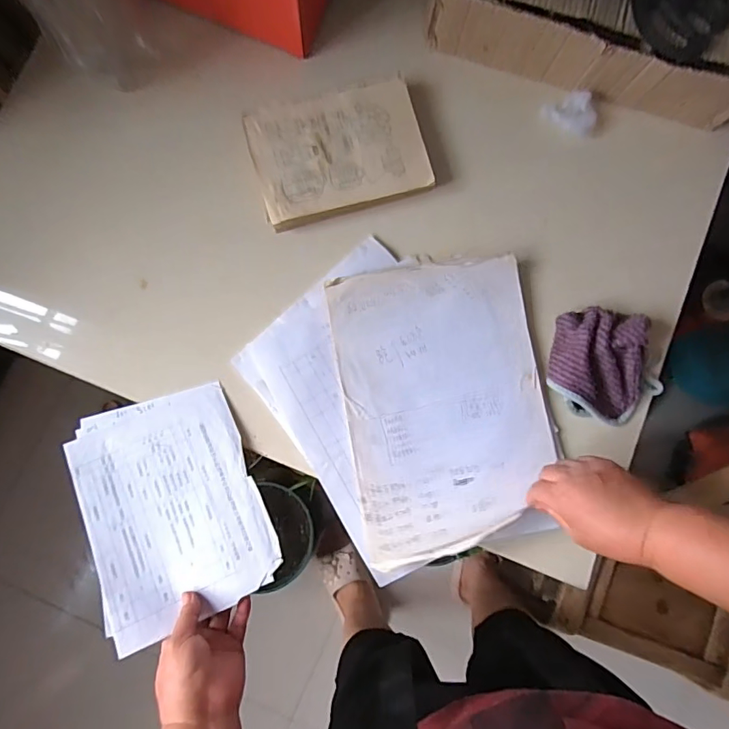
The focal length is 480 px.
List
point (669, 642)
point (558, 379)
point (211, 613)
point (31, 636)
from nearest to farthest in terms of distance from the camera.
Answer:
point (211, 613)
point (558, 379)
point (669, 642)
point (31, 636)

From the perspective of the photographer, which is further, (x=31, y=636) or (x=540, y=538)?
(x=31, y=636)

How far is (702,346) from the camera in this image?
99.0cm

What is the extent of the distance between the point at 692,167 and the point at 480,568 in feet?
2.648

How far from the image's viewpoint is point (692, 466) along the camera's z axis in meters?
1.036

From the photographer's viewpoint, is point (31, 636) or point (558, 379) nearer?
point (558, 379)

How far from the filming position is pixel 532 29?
49.0 centimetres

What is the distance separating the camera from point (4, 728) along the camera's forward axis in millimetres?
1294

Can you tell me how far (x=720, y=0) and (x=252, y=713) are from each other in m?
1.396

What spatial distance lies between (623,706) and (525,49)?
58.9 cm

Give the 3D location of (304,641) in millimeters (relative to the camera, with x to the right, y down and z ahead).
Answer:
(-134, 623, 1077)

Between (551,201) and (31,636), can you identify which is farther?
(31,636)

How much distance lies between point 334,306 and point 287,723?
3.326 feet

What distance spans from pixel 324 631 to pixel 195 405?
80.2 cm

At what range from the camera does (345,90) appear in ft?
1.713

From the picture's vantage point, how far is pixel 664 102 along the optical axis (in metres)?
0.524

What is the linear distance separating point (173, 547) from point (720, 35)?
28.67 inches

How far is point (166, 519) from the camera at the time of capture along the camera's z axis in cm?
47.2

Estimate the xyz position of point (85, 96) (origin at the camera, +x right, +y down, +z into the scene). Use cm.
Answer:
(-31.0, -29.8, 53.1)

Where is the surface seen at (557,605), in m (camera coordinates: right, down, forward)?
(0.334, 0.416, 0.826)

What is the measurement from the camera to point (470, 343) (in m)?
0.516

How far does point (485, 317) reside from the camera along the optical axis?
1.695ft

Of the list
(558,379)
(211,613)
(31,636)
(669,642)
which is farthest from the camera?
(31,636)
